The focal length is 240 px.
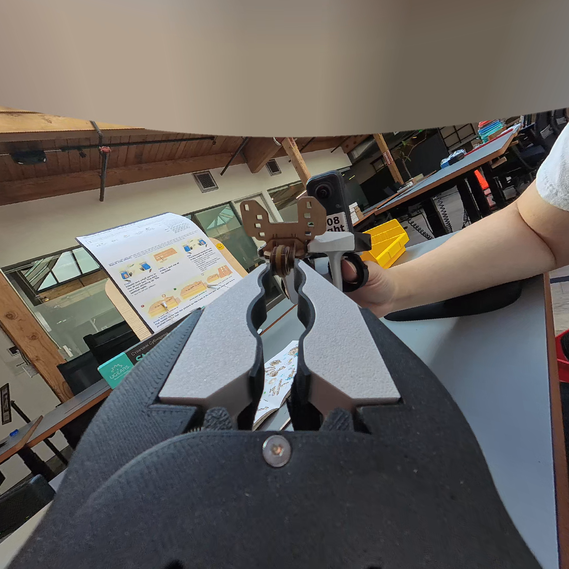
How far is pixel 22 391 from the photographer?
3266mm

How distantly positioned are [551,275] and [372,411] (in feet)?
7.180

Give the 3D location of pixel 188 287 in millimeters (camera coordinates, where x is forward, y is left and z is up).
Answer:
(659, 265, -7)

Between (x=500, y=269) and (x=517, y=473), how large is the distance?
23.1 centimetres

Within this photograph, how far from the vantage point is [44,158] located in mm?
2959

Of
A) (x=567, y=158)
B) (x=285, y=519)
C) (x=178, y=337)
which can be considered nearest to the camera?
(x=285, y=519)

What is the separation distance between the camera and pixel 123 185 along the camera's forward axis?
13.248 feet

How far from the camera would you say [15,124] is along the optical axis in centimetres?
234.7

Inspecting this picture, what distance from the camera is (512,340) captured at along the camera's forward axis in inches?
9.77

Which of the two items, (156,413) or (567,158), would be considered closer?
(156,413)

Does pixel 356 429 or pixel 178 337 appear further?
pixel 178 337

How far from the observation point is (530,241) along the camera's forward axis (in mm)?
287

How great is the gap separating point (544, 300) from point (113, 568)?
40.5 cm

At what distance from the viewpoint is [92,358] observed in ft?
6.827

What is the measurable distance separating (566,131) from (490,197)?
4.343 meters

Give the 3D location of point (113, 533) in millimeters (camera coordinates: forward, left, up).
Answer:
(40, 29, -42)

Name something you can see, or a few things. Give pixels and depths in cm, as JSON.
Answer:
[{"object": "pierced wooden plate", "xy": [281, 227], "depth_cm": 16.1}, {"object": "bench", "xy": [461, 354], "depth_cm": 26.5}]

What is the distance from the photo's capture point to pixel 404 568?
37mm
